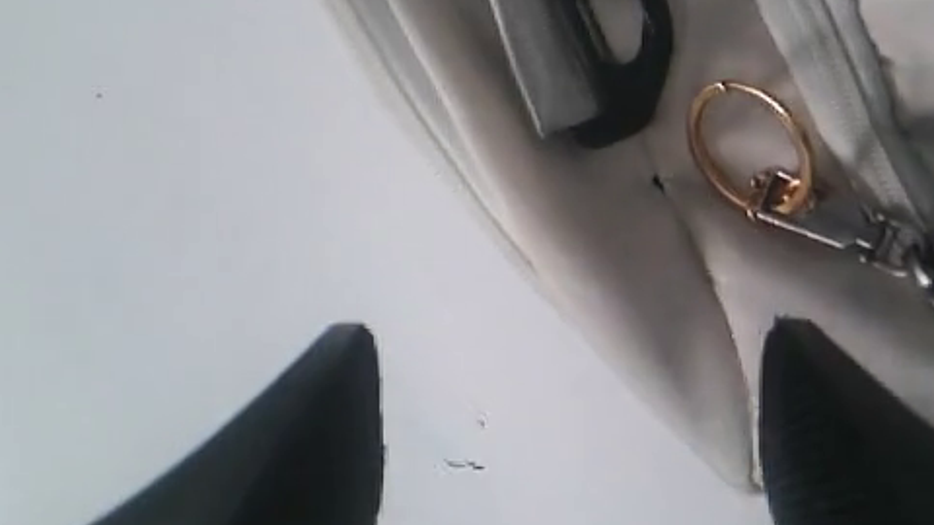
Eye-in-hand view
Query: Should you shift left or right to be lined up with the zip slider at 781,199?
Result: Right, judging by the image.
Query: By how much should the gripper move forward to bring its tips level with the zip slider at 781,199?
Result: 2.7 inches forward.
